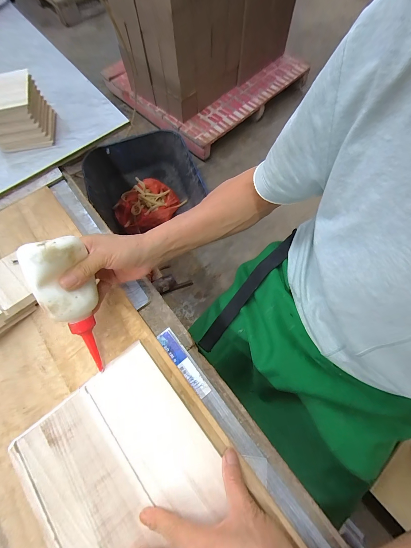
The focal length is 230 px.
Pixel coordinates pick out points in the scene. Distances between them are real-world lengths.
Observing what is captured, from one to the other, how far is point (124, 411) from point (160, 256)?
202mm

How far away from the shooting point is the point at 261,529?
200 mm

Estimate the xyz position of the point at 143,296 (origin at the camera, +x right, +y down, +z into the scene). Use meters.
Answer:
(-0.095, 0.035, 0.354)

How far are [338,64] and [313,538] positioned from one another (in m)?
0.457

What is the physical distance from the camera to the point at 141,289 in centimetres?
35.8

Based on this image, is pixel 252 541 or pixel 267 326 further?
pixel 267 326

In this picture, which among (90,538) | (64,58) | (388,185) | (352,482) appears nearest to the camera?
(388,185)

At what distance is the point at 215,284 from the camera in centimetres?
107.6

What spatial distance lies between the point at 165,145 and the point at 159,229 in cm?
111.9

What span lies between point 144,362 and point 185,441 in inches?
4.06

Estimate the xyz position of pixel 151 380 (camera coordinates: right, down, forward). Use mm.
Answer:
(-69, 137, 295)

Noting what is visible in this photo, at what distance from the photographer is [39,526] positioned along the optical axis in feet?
0.834

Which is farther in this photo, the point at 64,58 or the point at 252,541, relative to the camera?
the point at 64,58

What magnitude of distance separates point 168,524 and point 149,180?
1244mm

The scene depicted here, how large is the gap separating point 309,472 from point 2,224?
0.638 m

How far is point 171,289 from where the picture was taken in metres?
1.056

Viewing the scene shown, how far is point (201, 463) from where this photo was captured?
0.262 meters

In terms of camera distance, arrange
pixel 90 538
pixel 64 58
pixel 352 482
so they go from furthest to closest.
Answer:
pixel 64 58, pixel 352 482, pixel 90 538

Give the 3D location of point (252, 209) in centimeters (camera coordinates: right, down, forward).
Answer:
(7.3, -9.8, 35.2)

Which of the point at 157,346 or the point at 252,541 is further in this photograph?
the point at 157,346

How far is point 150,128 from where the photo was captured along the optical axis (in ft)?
4.989

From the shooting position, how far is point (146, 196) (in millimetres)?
1181

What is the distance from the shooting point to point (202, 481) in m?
0.256
